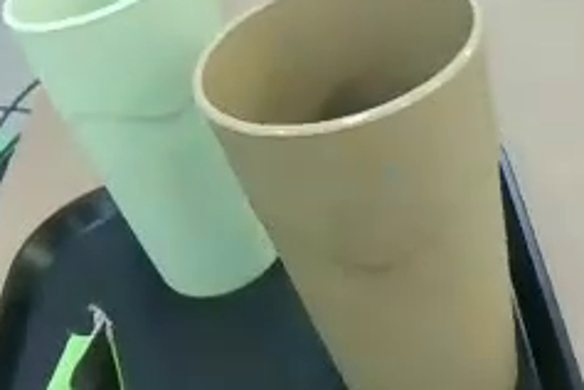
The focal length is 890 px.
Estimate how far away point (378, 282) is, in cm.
25.6
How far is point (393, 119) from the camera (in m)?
0.22
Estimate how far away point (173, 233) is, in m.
0.39
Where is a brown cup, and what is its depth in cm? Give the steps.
Position in the image: (378, 260)
Opposite edges: (285, 263), (499, 151)
Span in the image = √((499 - 285)² + (263 - 151)²) = 242 px
True span ≈ 7.1 cm
Distance = focal length × true span / span in the image = 890 × 7.1 / 242 = 26.1 cm
